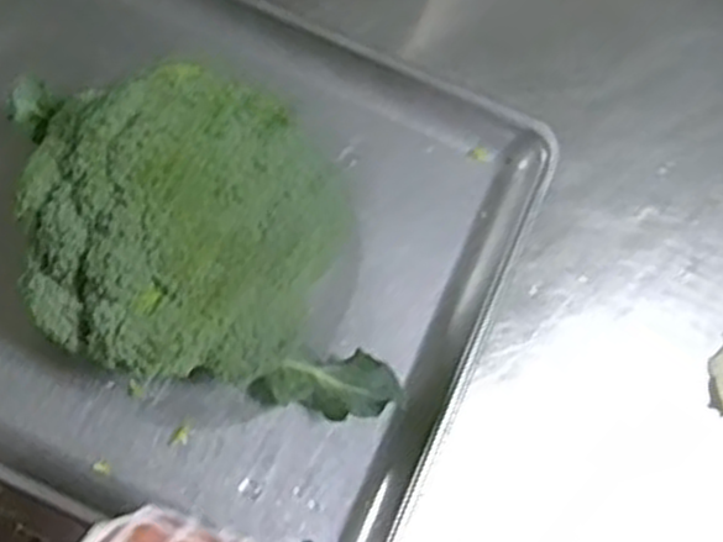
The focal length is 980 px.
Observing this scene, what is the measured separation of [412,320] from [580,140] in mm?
215

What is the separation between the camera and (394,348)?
433 mm

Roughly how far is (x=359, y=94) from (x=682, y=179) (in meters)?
0.239

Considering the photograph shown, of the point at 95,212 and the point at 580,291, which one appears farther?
the point at 580,291

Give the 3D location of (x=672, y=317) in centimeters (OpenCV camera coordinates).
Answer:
(17.0, 2.8, 58.8)

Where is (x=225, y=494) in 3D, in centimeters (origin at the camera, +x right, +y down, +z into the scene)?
(-5.8, 9.5, 40.7)

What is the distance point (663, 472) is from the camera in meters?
0.578

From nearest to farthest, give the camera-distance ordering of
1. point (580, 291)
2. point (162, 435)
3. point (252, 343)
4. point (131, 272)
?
point (131, 272) < point (252, 343) < point (162, 435) < point (580, 291)

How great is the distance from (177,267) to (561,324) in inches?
11.64

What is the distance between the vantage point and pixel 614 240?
23.40 inches

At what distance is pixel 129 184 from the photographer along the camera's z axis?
33.0 cm

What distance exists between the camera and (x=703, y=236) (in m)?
0.609

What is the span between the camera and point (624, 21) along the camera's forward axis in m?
0.650

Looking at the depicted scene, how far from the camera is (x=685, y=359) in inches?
22.97

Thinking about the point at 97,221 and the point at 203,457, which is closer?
the point at 97,221

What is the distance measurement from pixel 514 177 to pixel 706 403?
0.206 metres

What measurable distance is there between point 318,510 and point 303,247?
122 mm

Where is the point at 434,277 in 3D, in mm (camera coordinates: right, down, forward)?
(30, 3, 450)

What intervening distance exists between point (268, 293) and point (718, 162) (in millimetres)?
362

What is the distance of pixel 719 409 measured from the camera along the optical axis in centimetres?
58.2

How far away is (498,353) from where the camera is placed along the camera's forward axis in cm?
56.4

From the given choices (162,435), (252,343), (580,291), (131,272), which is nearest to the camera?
(131,272)

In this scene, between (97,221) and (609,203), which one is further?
(609,203)
